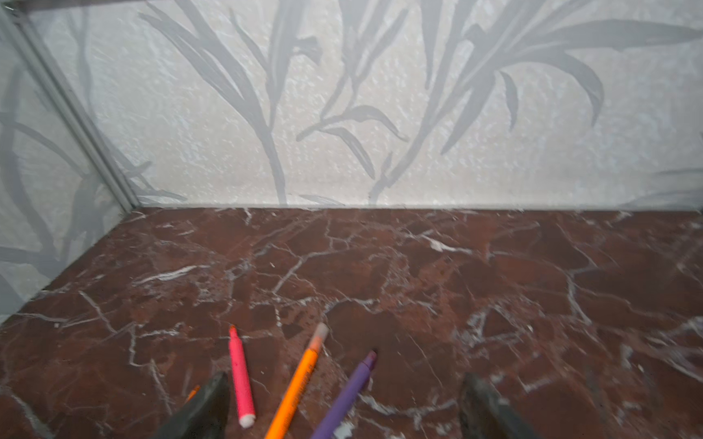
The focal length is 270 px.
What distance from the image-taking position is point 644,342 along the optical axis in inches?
12.79

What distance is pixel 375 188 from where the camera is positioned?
1.910 feet

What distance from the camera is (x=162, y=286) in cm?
43.6

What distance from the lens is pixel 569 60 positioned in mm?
431

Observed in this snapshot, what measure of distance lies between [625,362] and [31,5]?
0.975 metres

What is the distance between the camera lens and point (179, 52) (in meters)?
0.474

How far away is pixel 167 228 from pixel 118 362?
0.926 ft

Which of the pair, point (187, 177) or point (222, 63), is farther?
point (187, 177)

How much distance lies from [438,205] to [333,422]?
0.413 meters

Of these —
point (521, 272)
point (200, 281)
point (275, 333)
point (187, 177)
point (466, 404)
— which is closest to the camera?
point (466, 404)

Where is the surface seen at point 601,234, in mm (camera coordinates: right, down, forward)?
(404, 23, 461)

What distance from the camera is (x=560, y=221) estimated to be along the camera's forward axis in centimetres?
49.0

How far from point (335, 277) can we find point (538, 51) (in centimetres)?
44.3

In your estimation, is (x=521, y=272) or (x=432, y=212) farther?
(x=432, y=212)

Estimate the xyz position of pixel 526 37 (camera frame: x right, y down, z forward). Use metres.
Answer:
(0.256, -0.250, 0.421)

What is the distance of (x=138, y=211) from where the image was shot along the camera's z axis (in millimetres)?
618

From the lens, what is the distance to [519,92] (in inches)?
18.15

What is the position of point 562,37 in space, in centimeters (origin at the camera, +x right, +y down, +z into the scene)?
(30.4, -24.7, 41.7)

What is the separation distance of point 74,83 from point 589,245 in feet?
3.131

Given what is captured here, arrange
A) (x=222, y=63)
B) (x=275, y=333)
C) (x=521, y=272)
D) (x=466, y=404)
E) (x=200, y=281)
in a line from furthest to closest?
(x=222, y=63) > (x=200, y=281) > (x=521, y=272) > (x=275, y=333) > (x=466, y=404)

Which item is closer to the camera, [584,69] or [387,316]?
[387,316]

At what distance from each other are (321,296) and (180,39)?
0.467 m

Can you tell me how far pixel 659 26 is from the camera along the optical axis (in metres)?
0.401
